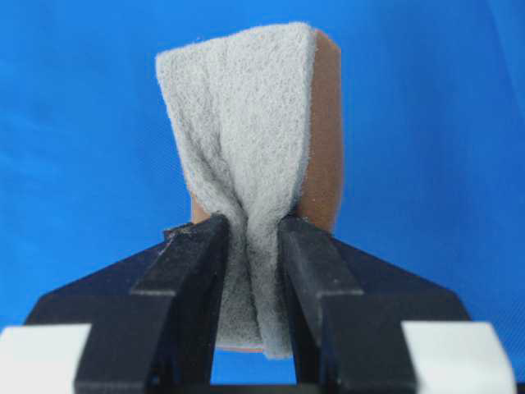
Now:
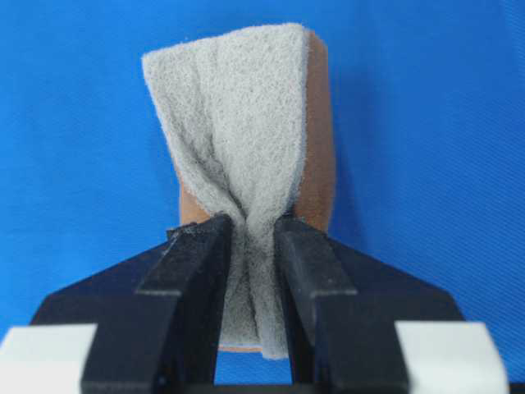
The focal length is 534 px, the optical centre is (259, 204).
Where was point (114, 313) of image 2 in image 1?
on the gripper
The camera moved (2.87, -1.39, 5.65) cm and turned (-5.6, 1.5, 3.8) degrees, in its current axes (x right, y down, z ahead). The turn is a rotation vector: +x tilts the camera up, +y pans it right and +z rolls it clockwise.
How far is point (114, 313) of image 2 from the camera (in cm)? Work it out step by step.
In image 1: it moves with the camera, so can't triangulate
Depth by eye ≈ 7.6 cm
